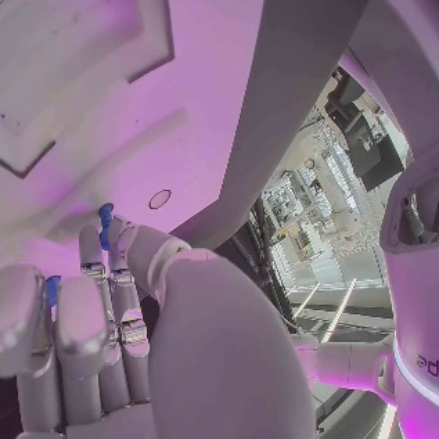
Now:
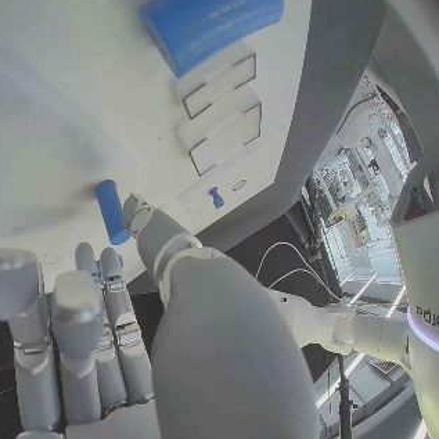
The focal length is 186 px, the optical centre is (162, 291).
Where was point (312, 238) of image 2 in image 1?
[262, 262]
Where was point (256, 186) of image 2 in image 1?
[194, 204]
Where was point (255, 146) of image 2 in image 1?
[183, 123]
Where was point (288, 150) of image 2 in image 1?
[241, 147]
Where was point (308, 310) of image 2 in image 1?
hidden
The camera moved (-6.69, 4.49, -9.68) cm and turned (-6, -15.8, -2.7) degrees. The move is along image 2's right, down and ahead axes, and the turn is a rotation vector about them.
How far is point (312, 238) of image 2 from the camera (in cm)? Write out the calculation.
In image 1: (262, 262)
Lens distortion: too large to triangulate
Depth ≈ 61.0 cm
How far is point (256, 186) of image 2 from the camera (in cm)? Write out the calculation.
In image 1: (194, 204)
Lens distortion: too large to triangulate
Depth ≈ 28.4 cm
